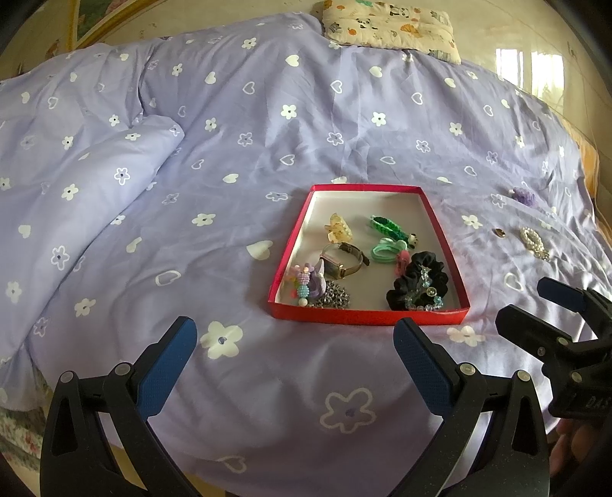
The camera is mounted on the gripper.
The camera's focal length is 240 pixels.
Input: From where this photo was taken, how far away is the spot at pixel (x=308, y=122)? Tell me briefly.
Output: 54.4 centimeters, roughly.
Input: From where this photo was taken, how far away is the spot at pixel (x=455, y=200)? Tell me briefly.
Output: 38.2 centimeters, roughly.
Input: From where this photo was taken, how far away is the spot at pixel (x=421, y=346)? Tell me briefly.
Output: 8.1 centimeters, roughly.
